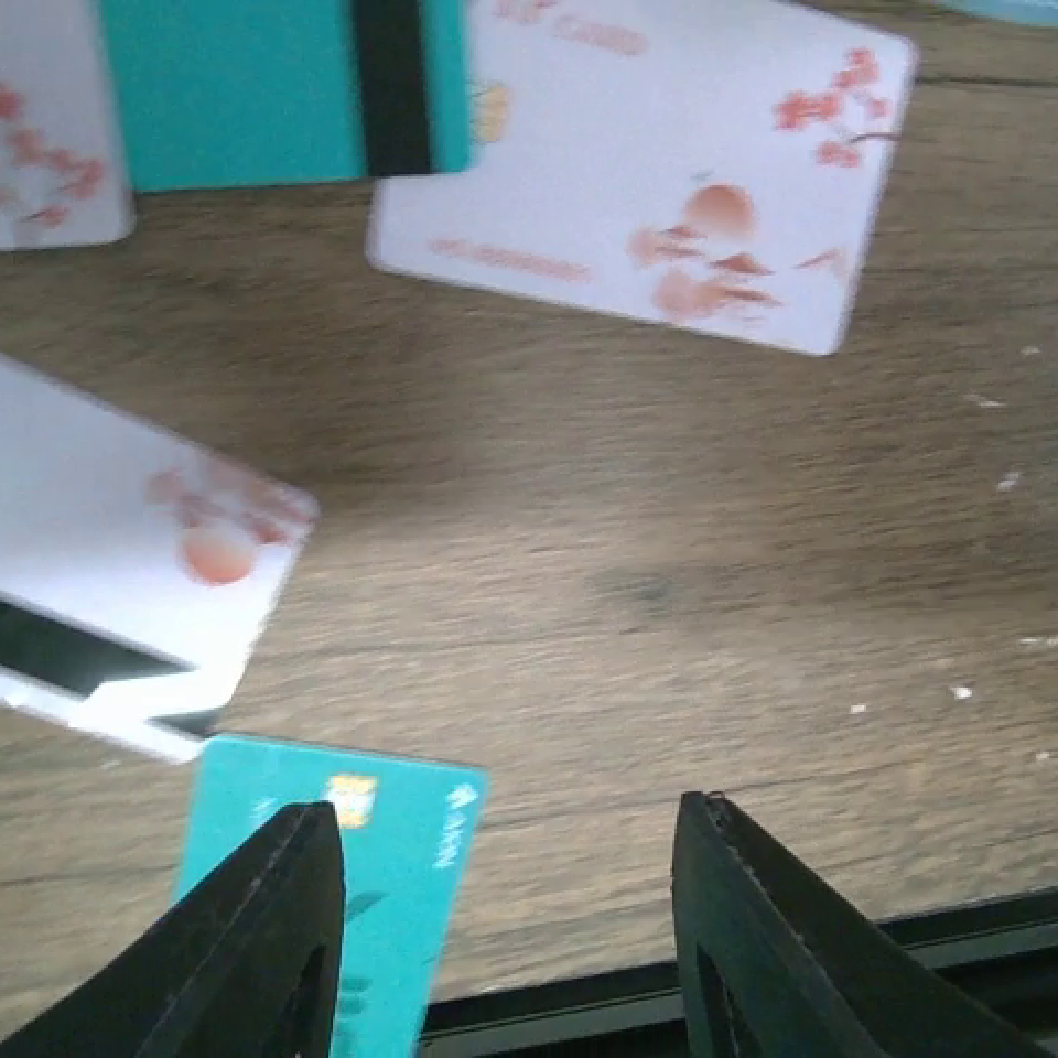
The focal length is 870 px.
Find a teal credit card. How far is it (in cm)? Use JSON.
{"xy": [243, 93], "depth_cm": 12.8}
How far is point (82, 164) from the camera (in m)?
0.13
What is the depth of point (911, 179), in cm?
15.4
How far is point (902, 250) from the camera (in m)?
0.16
